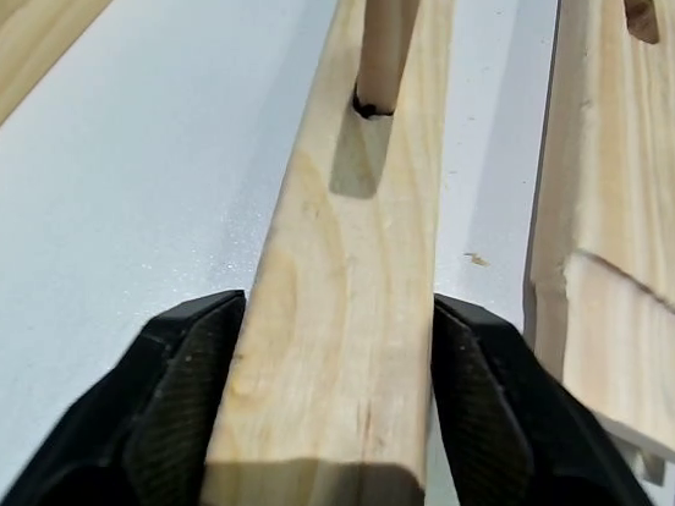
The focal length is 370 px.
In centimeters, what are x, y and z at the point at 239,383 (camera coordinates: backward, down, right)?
(-7.5, 2.7, -2.0)

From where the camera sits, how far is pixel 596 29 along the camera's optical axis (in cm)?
14.9

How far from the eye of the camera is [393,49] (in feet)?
0.29

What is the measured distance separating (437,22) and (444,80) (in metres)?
0.03

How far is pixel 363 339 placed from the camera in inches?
3.19

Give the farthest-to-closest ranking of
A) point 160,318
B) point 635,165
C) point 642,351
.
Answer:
point 635,165, point 642,351, point 160,318

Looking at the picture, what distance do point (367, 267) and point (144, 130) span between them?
101 mm

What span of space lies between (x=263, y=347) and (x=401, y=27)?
7.4 cm

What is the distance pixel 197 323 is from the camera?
75mm

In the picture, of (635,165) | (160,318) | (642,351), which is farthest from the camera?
(635,165)

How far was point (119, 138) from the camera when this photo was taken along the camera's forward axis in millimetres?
133

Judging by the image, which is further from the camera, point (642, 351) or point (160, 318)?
point (642, 351)

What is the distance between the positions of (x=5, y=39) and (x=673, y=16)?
10.58 inches

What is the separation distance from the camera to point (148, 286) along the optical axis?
0.11 metres

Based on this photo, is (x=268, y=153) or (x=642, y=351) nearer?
(x=642, y=351)

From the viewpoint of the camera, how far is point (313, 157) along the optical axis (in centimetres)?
10.0

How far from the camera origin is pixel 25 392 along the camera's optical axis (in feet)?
0.31

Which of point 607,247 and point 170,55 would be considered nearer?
point 607,247

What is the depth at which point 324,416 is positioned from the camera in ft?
0.24

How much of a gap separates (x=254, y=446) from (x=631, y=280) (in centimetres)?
10.7

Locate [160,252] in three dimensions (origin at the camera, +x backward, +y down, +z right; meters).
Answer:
(-0.116, 0.000, -0.055)

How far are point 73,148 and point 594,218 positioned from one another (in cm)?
16.8

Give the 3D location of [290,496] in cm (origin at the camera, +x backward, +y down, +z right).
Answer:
(-6.6, 4.5, -0.9)
